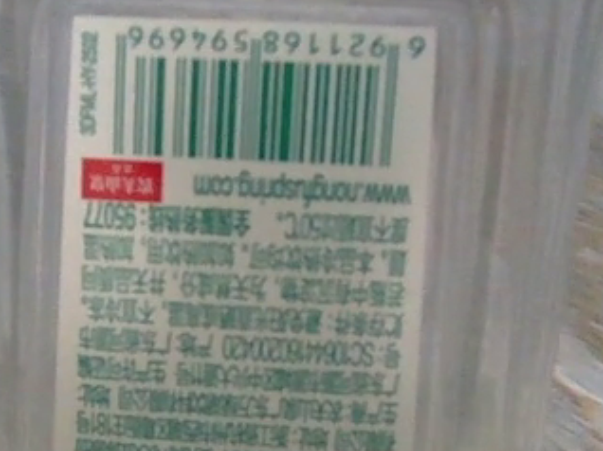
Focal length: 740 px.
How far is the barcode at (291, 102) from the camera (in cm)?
6.9
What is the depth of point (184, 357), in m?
0.071
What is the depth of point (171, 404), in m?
0.071
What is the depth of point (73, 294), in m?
0.071
